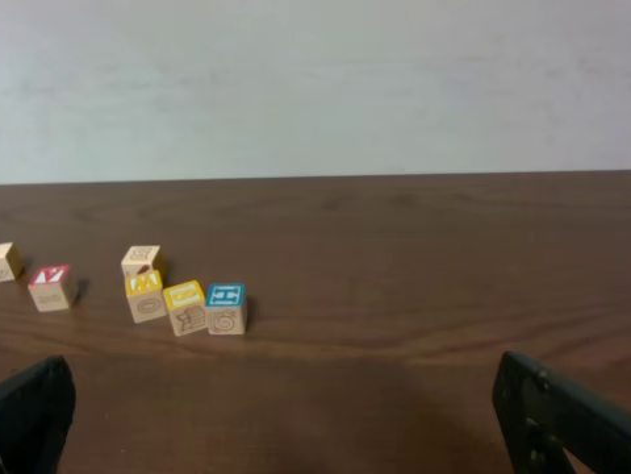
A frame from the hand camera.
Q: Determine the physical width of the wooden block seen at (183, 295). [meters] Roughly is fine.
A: 0.03 m, roughly.
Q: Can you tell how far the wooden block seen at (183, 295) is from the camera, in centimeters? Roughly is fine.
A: About 35 cm from the camera.
